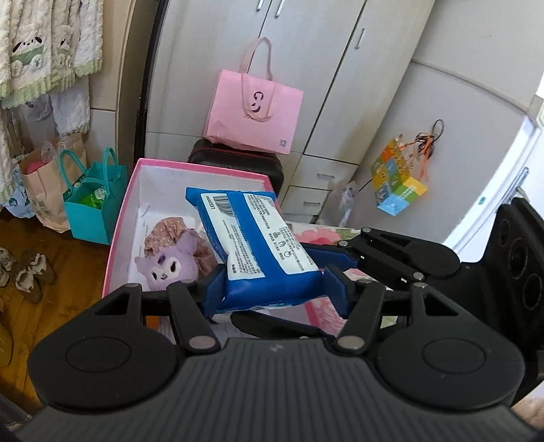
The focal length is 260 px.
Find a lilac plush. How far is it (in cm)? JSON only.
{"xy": [174, 263], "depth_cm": 28.2}
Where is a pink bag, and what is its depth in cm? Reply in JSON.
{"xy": [254, 114], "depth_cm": 84.0}
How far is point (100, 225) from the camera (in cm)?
73.5
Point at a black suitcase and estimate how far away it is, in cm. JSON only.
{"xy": [206, 154], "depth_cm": 85.0}
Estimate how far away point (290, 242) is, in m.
0.17
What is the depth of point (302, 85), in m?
0.92
